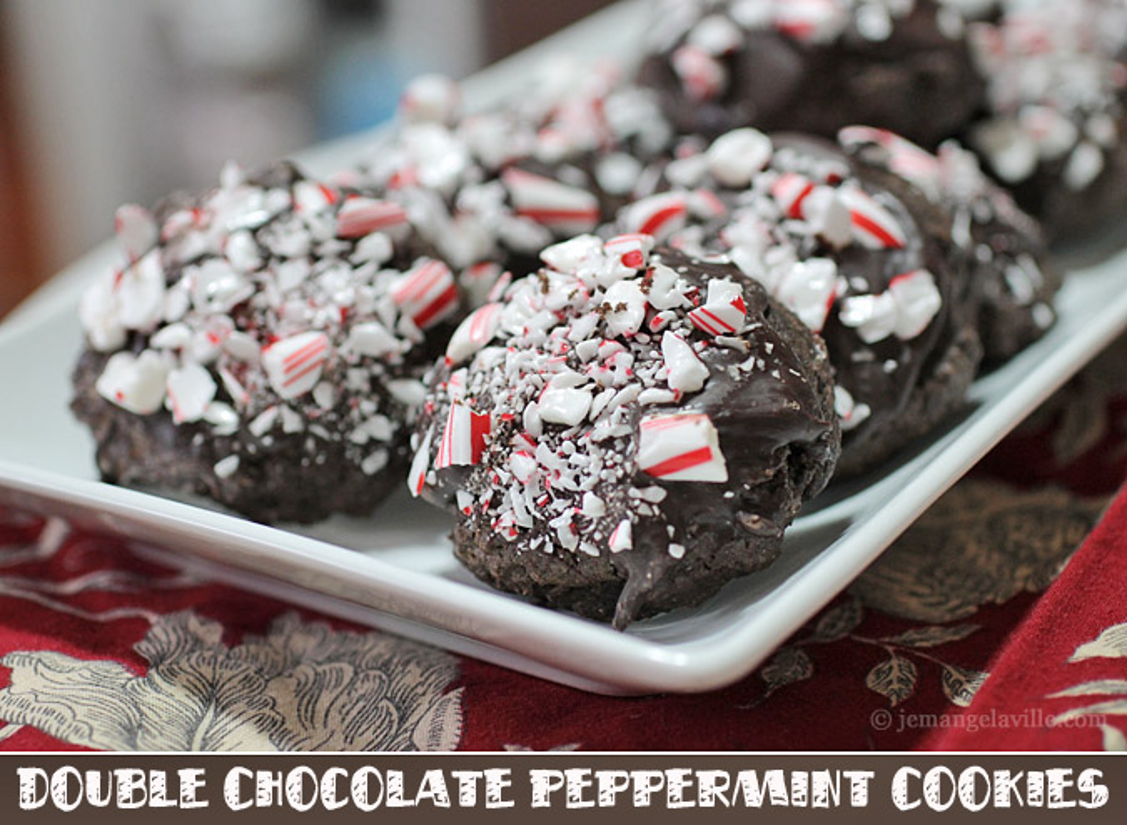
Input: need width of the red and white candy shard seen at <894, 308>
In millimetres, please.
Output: Maybe 9 millimetres.
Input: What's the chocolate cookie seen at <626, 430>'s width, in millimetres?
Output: Looks like 57 millimetres.
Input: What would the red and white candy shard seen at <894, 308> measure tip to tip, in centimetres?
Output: It's about 1.5 centimetres long.
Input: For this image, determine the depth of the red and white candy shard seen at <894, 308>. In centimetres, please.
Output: Roughly 26.3 centimetres from the viewpoint.
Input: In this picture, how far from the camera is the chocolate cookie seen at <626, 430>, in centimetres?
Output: About 23.1 centimetres from the camera.
